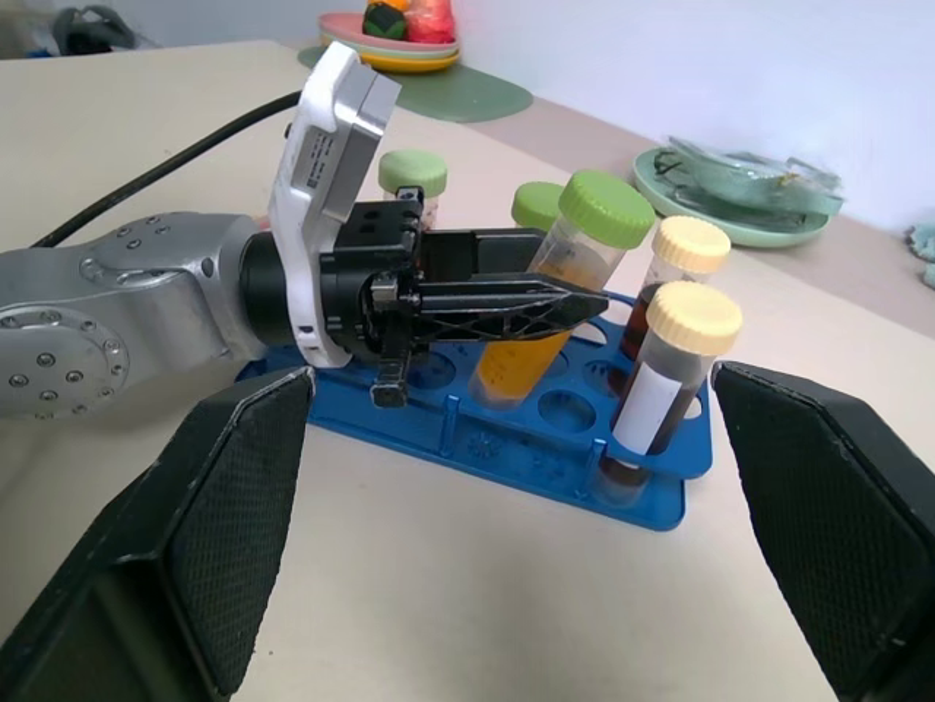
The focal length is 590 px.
In the robot's view, is the cream cap seen at column 690, row 315 wider than 2 cm? Format: JSON -> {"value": true}
For the cream cap seen at column 690, row 315 to reach the location of the green cap seen at column 599, row 204, what distances along the camera's left/right, up/down and forward/back are needed? [cm] Count right and up and forward as positive. Format: JSON -> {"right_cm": -3.6, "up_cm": 3.7, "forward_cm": -1.4}
Would the robot find the green cap seen at column 599, row 204 too wide for its fingers, which open to 1 cm? Format: JSON -> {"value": true}
